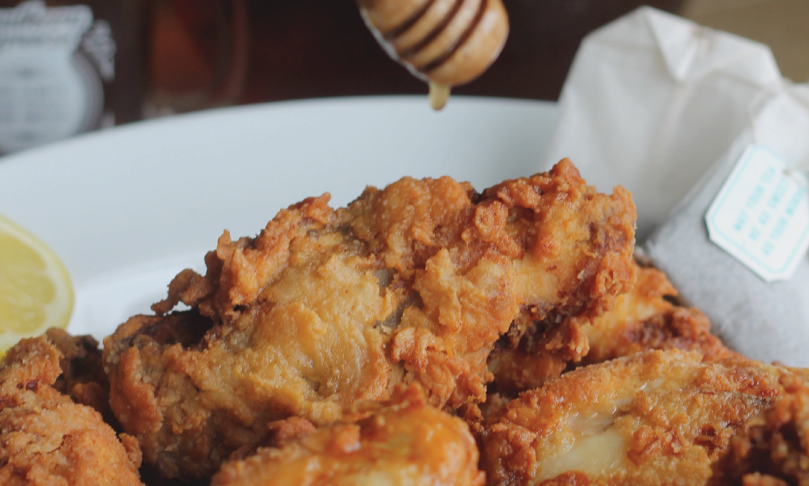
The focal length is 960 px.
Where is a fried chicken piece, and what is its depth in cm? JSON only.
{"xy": [362, 306], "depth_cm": 18.8}
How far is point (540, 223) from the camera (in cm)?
19.3
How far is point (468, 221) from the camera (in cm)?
19.5
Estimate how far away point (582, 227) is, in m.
0.194
